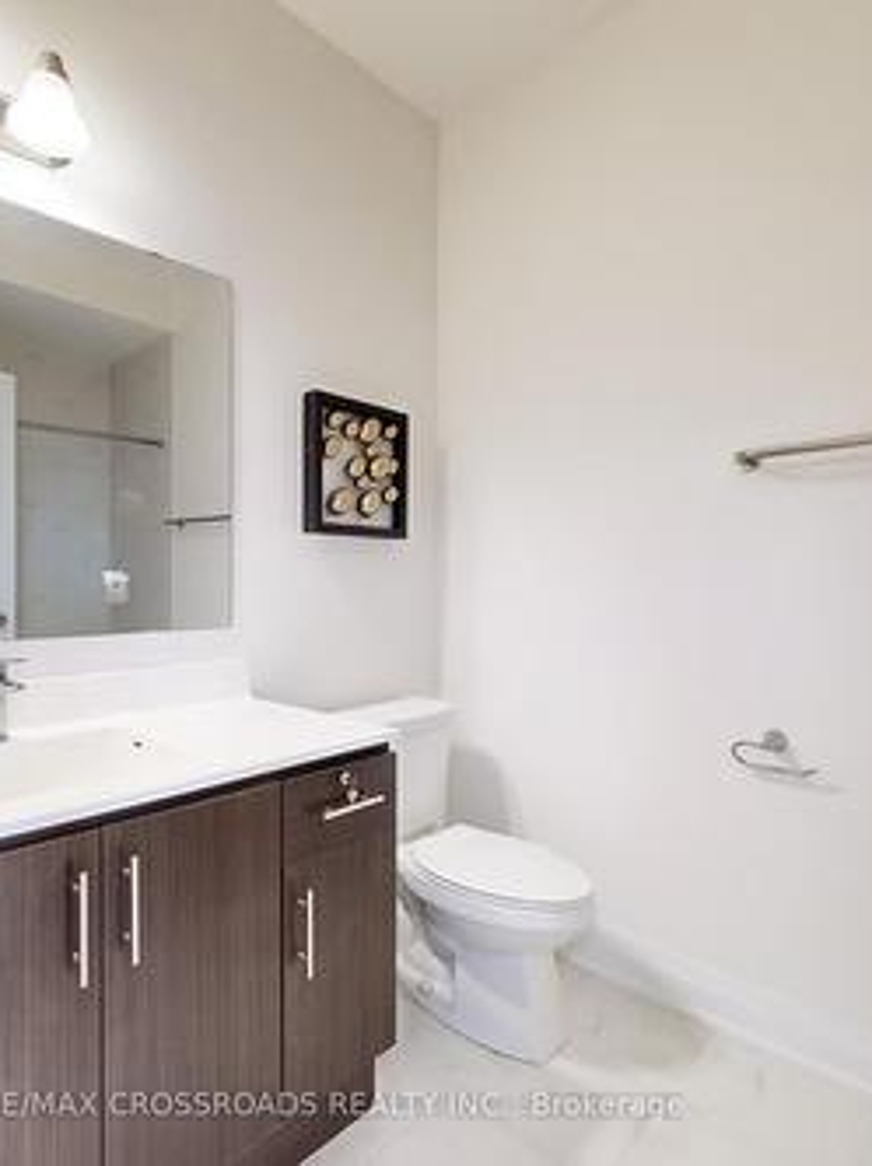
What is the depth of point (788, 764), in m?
1.74
